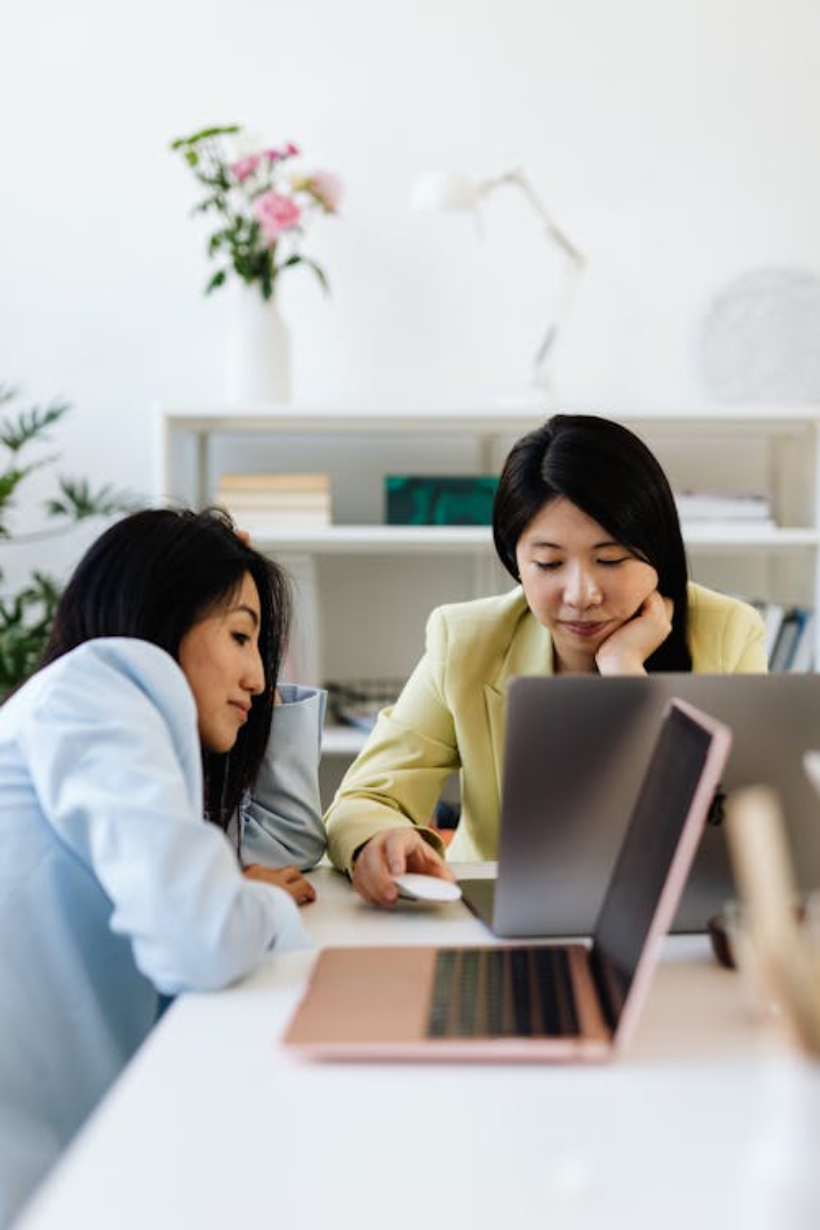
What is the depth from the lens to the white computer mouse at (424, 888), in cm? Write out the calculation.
Edges: (396, 884), (461, 894)
Real size parallel to the image plane ≈ 6.1 cm
Size in pixels = √((461 − 396)² + (894 − 884)²) = 66 px
Focal length ≈ 1340 px
Depth = focal length × real size / size in pixels = 1340 × 6.1 / 66 = 123.8 cm
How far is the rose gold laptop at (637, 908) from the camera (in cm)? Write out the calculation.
Edges: (288, 1048), (730, 731)
Real size parallel to the image plane ≈ 37.7 cm
Size in pixels = √((730 − 288)² + (1048 − 731)²) = 544 px
Depth = focal length × real size / size in pixels = 1340 × 37.7 / 544 = 92.9 cm
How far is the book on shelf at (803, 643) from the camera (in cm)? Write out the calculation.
Edges: (810, 613), (800, 673)
Real size parallel to the image plane ≈ 12.4 cm
Size in pixels = √((810 − 800)² + (673 − 613)²) = 61 px
Depth = focal length × real size / size in pixels = 1340 × 12.4 / 61 = 272.4 cm
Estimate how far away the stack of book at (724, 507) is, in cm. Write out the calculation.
Edges: (677, 509), (770, 511)
Real size parallel to the image plane ≈ 19.5 cm
Size in pixels = √((770 − 677)² + (511 − 509)²) = 93 px
Depth = focal length × real size / size in pixels = 1340 × 19.5 / 93 = 281.0 cm
